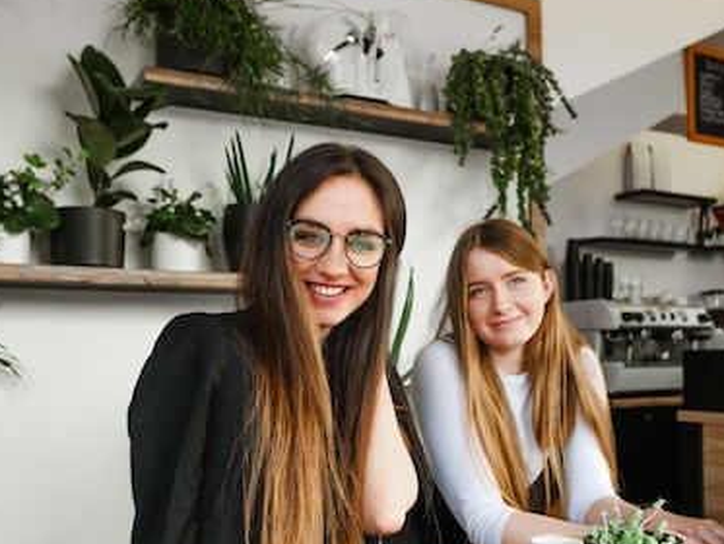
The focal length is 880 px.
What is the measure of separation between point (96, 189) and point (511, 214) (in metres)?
1.51

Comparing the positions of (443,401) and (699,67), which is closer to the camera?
(443,401)

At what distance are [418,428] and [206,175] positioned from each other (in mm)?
1546

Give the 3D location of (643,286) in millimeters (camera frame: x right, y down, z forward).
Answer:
(1793, 91, 5456)

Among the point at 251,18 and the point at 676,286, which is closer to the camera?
the point at 251,18

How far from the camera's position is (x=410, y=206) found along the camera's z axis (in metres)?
3.17

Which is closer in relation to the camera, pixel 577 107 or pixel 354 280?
pixel 354 280

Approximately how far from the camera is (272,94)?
2.66m

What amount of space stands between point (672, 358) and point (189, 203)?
242 centimetres

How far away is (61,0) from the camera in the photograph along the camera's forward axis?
2689 mm

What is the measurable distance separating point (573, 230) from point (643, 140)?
0.83 meters

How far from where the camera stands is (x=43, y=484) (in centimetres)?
254

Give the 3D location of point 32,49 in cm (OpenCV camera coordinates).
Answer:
(-94, -63, 264)

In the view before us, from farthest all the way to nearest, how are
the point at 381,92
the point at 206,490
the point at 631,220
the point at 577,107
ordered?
the point at 631,220, the point at 577,107, the point at 381,92, the point at 206,490

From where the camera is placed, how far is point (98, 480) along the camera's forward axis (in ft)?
8.58

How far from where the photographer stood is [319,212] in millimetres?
1218

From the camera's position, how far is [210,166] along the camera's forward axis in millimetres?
2827

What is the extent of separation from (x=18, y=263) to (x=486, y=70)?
1.57 m

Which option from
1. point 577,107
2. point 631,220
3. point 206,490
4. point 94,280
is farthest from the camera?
point 631,220

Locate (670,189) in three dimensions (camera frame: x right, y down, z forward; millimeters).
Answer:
(2000, -537, 5562)

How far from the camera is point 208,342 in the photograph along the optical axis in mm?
1141

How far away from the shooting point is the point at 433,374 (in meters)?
1.67

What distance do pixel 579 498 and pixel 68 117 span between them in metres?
1.81
